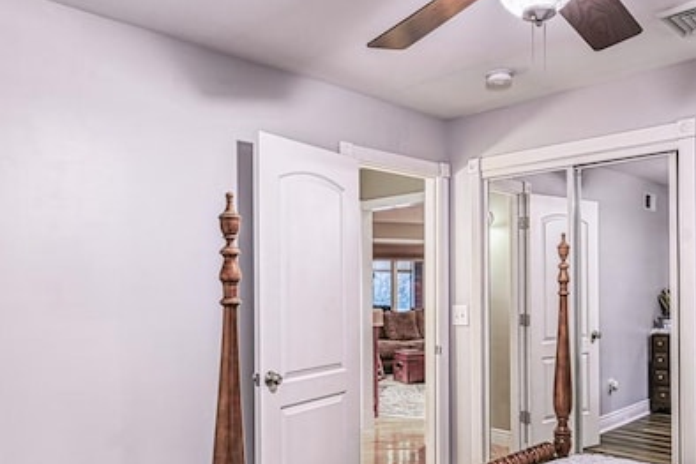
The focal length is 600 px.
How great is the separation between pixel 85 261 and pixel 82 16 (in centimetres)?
94

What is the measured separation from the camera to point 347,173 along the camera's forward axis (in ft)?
10.6

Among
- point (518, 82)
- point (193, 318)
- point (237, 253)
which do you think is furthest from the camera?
point (518, 82)

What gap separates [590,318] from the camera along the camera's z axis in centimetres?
326

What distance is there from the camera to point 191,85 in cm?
276

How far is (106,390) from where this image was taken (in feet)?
7.90

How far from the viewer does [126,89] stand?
257 cm

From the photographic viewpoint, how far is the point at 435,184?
3.88 metres

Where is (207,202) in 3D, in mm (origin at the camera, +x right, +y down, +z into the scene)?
(-618, -128, 2768)

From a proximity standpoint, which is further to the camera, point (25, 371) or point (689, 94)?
point (689, 94)

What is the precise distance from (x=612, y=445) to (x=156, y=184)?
104 inches

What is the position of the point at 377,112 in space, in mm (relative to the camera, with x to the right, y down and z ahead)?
(177, -689, 3559)

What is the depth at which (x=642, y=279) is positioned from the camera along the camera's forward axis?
3046 mm

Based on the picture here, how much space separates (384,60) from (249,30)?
2.20 ft

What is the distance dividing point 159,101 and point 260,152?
1.50 ft

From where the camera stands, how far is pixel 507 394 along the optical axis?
3.62m

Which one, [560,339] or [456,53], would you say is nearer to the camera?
[560,339]

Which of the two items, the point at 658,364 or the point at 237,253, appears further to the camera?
the point at 658,364

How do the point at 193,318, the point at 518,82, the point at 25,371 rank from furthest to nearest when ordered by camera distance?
the point at 518,82, the point at 193,318, the point at 25,371

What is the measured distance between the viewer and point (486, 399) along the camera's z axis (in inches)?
143

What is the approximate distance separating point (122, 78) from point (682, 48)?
2.45 m

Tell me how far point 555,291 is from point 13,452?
277 centimetres

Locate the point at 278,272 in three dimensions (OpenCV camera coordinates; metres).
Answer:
(-0.31, 0.19, 2.79)
